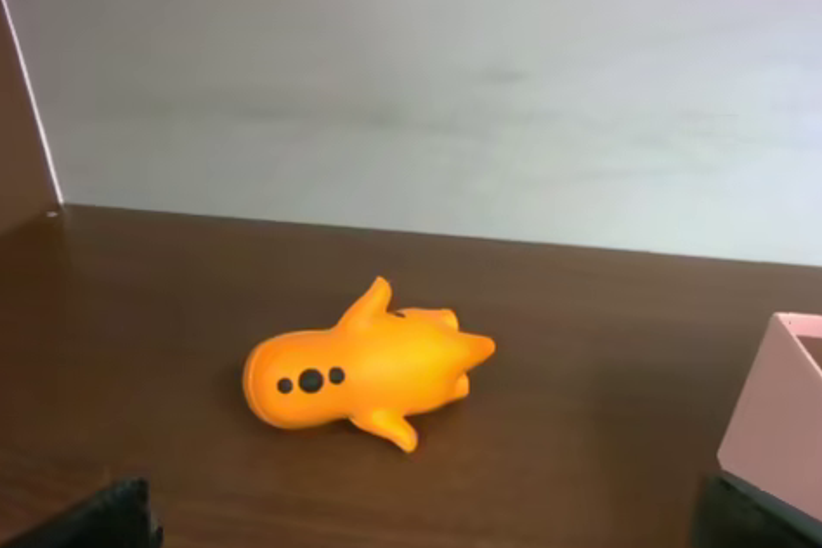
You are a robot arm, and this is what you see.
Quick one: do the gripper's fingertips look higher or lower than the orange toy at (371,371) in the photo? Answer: lower
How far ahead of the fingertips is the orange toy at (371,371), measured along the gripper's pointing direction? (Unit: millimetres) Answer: 203 mm
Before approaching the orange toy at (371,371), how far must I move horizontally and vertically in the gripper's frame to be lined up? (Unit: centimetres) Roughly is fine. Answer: 3 cm to the left, 10 cm down
